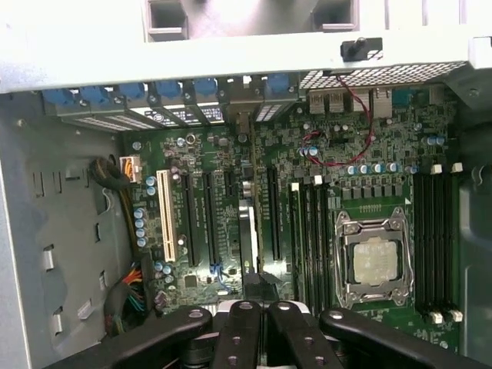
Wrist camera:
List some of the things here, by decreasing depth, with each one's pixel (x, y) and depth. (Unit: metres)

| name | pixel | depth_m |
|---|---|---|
| green motherboard | [373, 235] | 0.295 |
| black cable bundle | [125, 308] | 0.245 |
| black cable bundle | [103, 171] | 0.225 |

